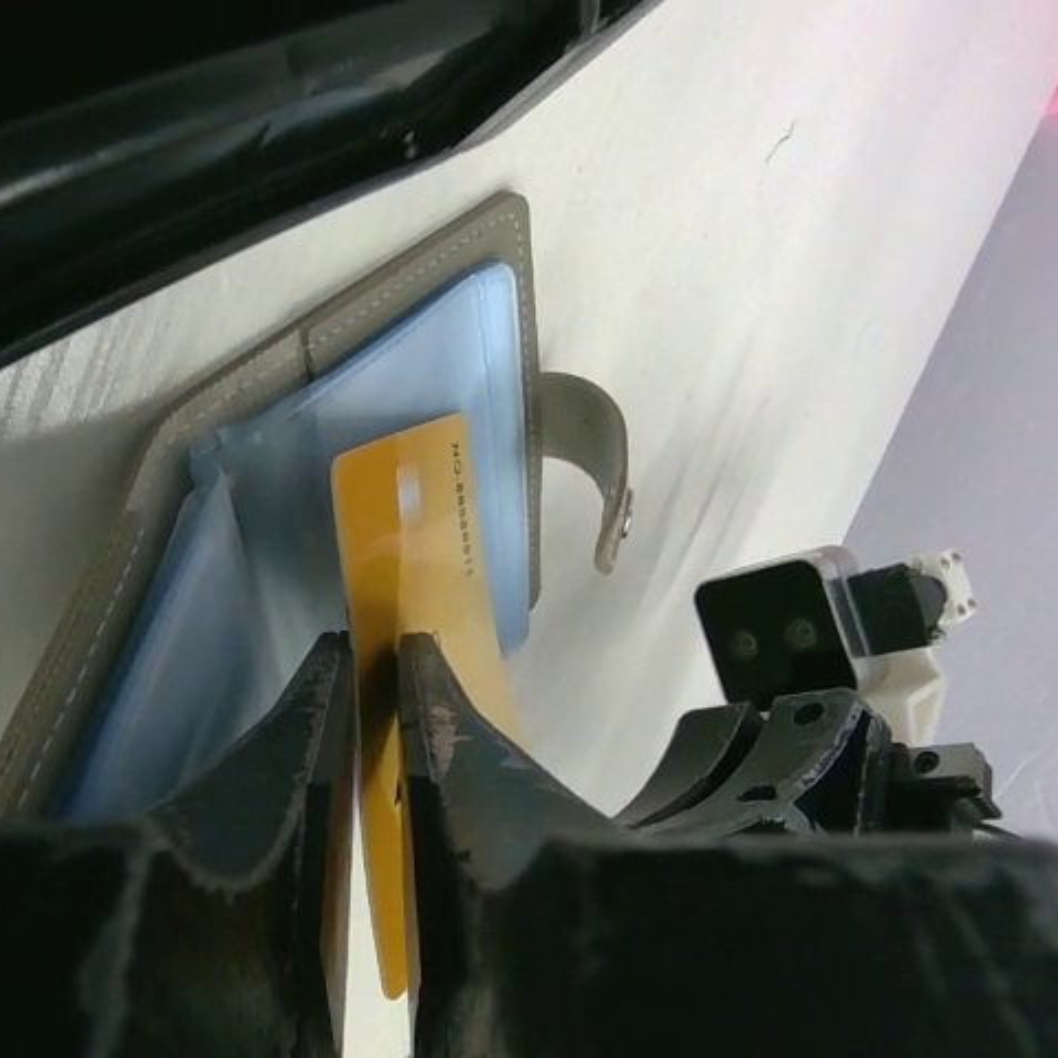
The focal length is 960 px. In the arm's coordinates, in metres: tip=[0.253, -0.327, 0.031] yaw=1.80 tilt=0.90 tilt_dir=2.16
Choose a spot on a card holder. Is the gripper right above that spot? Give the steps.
Card holder: pixel (272, 384)
Spot straight below the gripper: (300, 608)
Error right in the image ≈ 0.004 m
Error up in the image ≈ 0.037 m
Image right, in the arm's axes = (cos(yaw), sin(yaw)) = (cos(1.80), sin(1.80)) = (-0.227, 0.974)
Image up, in the arm's axes = (-sin(yaw), cos(yaw)) = (-0.974, -0.227)
Move = error right × image right + error up × image up = 0.004 × (-0.227, 0.974) + 0.037 × (-0.974, -0.227) = (-0.037, -0.005) m
Goal = tip + move = (0.253, -0.327) + (-0.037, -0.005) = (0.216, -0.332) m
Length of the move = √((-0.037)² + (-0.005)²) = 0.037 m
Lined up (within 0.02 m)? 0.037 ≥ 0.02, so no
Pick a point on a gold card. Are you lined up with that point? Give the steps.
Gold card: pixel (408, 519)
Spot straight below the gripper: (300, 608)
Error right in the image ≈ 0.010 m
Error up in the image ≈ 0.018 m
Image right, in the arm's axes = (cos(yaw), sin(yaw)) = (cos(1.80), sin(1.80)) = (-0.227, 0.974)
Image up, in the arm's axes = (-sin(yaw), cos(yaw)) = (-0.974, -0.227)
Move = error right × image right + error up × image up = 0.010 × (-0.227, 0.974) + 0.018 × (-0.974, -0.227) = (-0.020, 0.006) m
Goal = tip + move = (0.253, -0.327) + (-0.020, 0.006) = (0.233, -0.321) m
Length of the move = √((-0.020)² + 0.006²) = 0.021 m
Lined up (within 0.02 m)? 0.021 ≥ 0.02, so no
